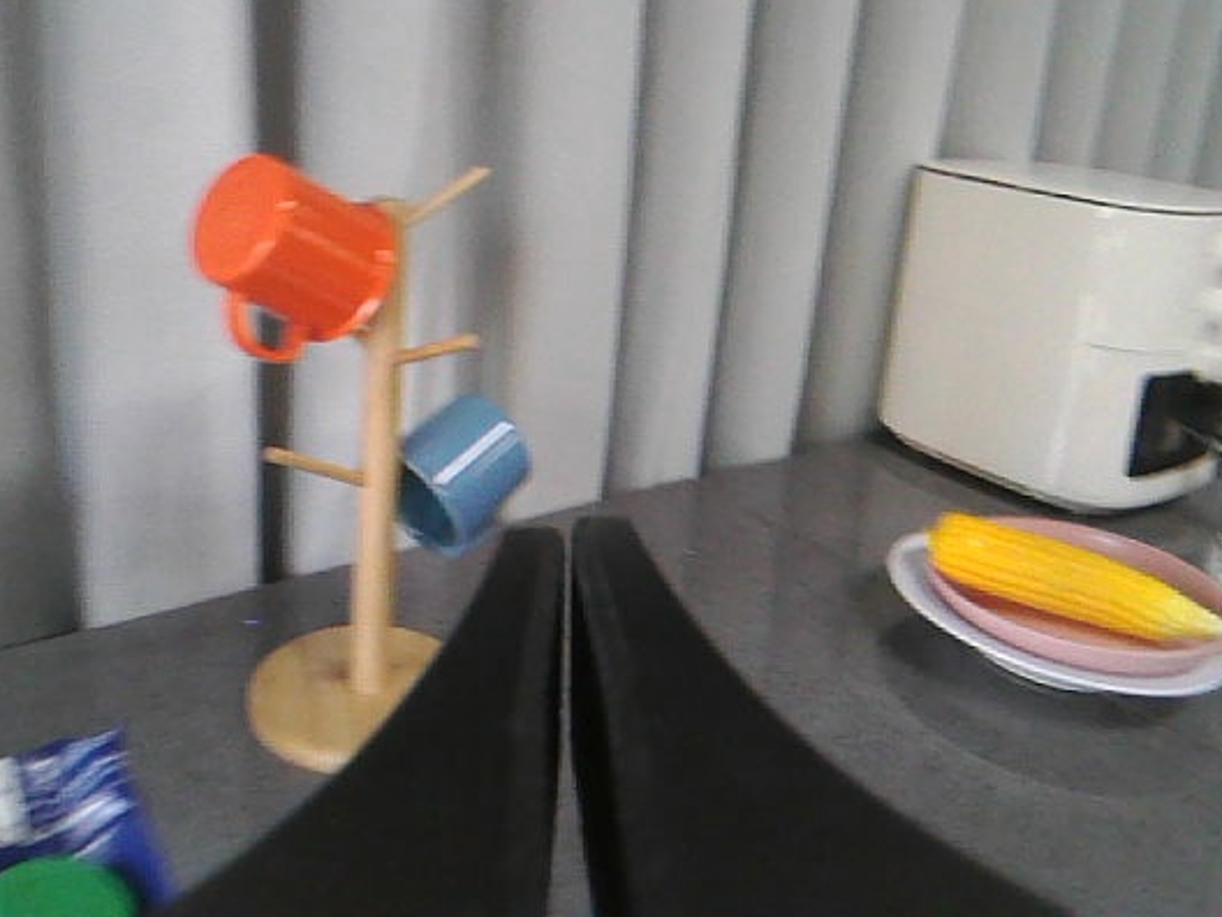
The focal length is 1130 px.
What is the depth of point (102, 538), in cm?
68.3
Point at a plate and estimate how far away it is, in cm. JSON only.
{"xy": [1216, 672], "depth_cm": 70.5}
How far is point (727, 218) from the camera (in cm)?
92.3
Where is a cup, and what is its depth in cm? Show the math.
Position in the image: (295, 251)
Edge pixels: (195, 222), (374, 309)
Apparent size = sqrt((374 - 195)**2 + (309 - 222)**2) = 199 px
Real size ~ 8.9 cm
Depth = focal length * real size / apparent size = 1130 * 8.9 / 199 = 50.5 cm
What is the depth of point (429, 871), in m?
0.061
